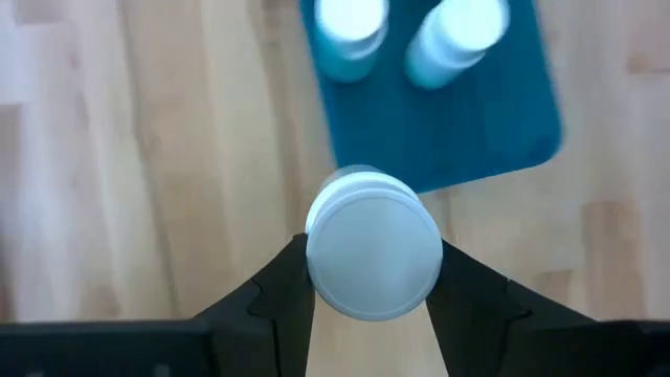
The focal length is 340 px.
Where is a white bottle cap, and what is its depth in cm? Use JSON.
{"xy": [375, 240], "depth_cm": 8.7}
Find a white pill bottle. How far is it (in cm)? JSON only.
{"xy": [464, 26], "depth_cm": 17.3}
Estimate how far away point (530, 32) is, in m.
0.247
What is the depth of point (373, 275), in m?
0.088
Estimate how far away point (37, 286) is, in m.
0.246
